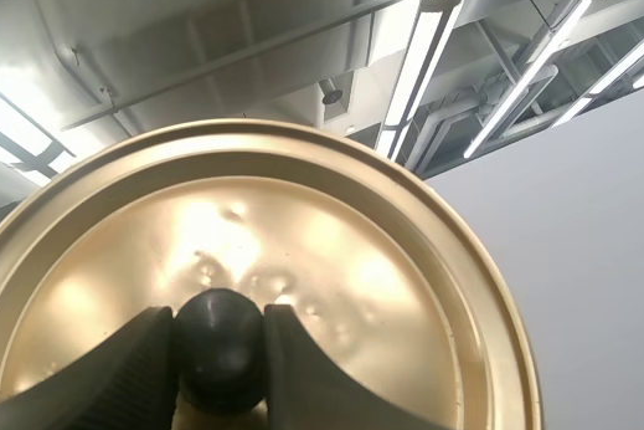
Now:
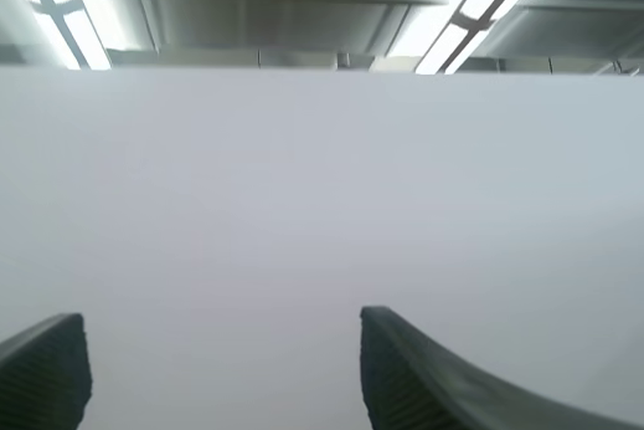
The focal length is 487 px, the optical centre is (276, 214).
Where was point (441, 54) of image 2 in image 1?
[423, 41]
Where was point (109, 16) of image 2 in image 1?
[92, 144]
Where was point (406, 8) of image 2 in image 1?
[370, 16]
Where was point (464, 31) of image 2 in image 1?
[438, 13]
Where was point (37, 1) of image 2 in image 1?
[18, 161]
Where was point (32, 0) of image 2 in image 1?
[13, 162]
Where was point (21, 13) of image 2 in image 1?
[9, 175]
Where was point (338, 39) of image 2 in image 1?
[314, 70]
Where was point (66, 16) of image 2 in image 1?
[51, 164]
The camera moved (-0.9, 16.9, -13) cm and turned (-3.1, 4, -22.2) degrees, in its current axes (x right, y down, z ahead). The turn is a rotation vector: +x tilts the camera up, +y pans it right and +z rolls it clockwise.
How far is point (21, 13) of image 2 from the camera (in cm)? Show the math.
Match in image 1: (9, 175)
Lens distortion: small
Without the rotation = (9, 175) rotated by (3.1, -4, 22.2) degrees = (2, 37)
Parallax in y = 37 - 13 = 24 px
Pixels from centre = 37 - 214 = -177 px
Depth = (focal length * move down - pixels from centre * move ahead) / parallax = (487 * 16.9 - (-177) * (-13)) / 24 = (8230.3 - 2301) / 24 = 5929.3 / 24 = 247.1 cm
